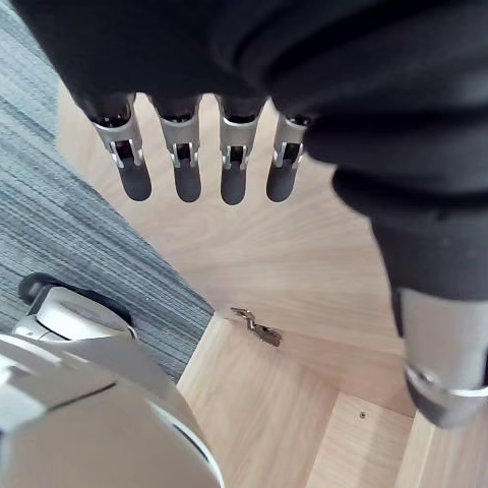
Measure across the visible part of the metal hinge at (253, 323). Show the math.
Physical span ≈ 10.5 cm
Edge pixels: (232, 307), (278, 343)
Apparent span = sqrt((278 - 232)^2 + (343 - 307)^2) = 58 px
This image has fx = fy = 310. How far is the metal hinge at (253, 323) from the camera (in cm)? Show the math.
Depth = focal length * physical span / apparent span = 310 * 10.5 / 58 = 56.1 cm
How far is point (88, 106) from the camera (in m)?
0.082
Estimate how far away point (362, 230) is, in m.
0.211
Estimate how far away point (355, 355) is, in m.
0.427
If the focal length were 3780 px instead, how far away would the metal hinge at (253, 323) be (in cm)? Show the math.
Depth = focal length * physical span / apparent span = 3780 * 10.5 / 58 = 684.3 cm
